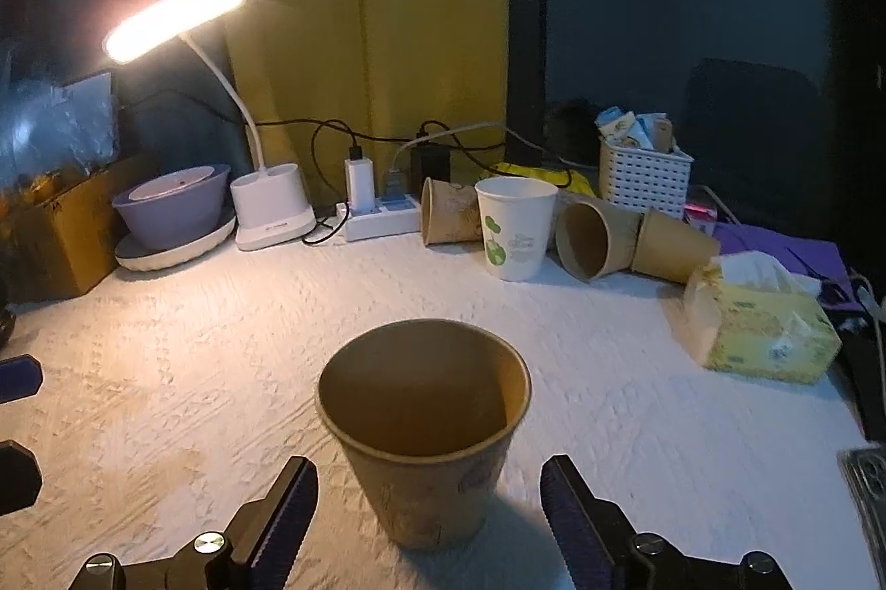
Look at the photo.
To guide a person at the camera from the tan paper cup at pixel (673, 249) to the power strip, do I say go right or left?
a. left
b. right
Answer: a
Put a dot at the midpoint of the tan paper cup at pixel (673, 249) and the power strip: is the power strip to the dot's right or left?
a. left
b. right
Answer: a
A tool is carried from the desk lamp straight over to the white cup at pixel (517, 207). Does it head right or left in the picture?
a. left
b. right
Answer: b
Starting from the middle of the photo, should the arm slide right or left to touch the desk lamp?
a. right
b. left
Answer: b
If the purple bowl at pixel (169, 219) slid sideways at a constant speed, which way, left or right, would get it out of the photo later?
a. left
b. right
Answer: b
